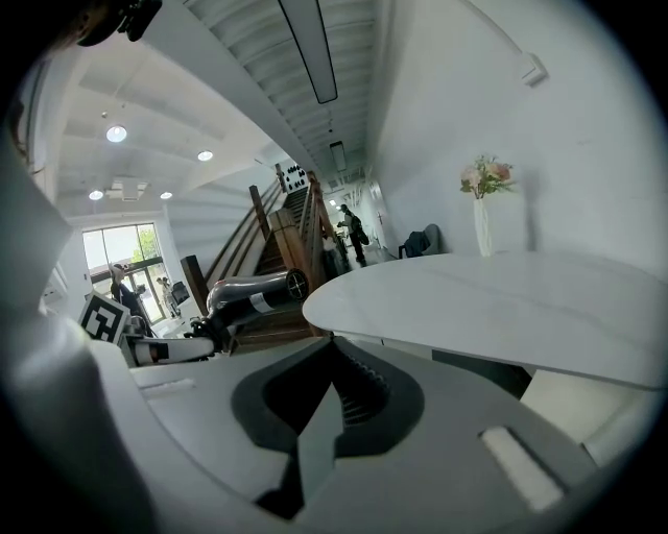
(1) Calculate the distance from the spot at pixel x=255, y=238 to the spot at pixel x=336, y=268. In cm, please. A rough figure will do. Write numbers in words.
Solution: one hundred seventy-four centimetres
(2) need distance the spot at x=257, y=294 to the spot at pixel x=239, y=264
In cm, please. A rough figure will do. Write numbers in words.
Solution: two hundred fifty-five centimetres
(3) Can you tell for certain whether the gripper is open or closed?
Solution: No, the dark shapes at the bottom centre don't clearly show whether it is open or closed.
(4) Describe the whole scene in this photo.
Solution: A wide fisheye view shows a bright, white-walled interior with a pale round-edged table holding a white vase of flowers on the right. A wooden staircase rises in the middle beside a hallway, and people can be seen in the background. On the left are a robot arm, a black-and-white square marker and large windows.
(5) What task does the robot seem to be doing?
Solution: No particular task is evident, as the gripper isn't visibly handling any object.
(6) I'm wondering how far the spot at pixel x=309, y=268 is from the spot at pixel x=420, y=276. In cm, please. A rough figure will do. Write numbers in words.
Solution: ninety-three centimetres
